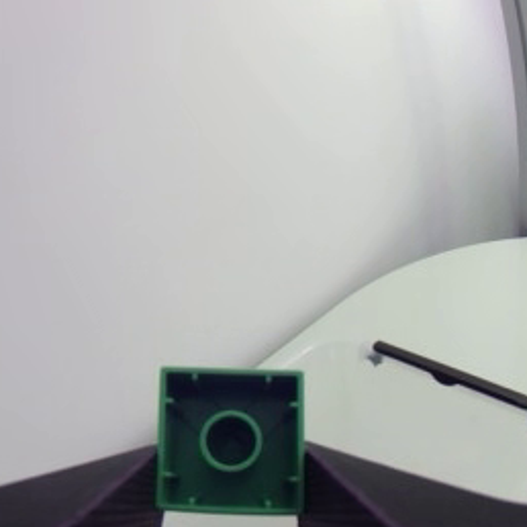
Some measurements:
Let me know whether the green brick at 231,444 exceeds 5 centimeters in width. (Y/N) N
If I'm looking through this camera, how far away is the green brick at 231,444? Roughly 10.4 centimeters.
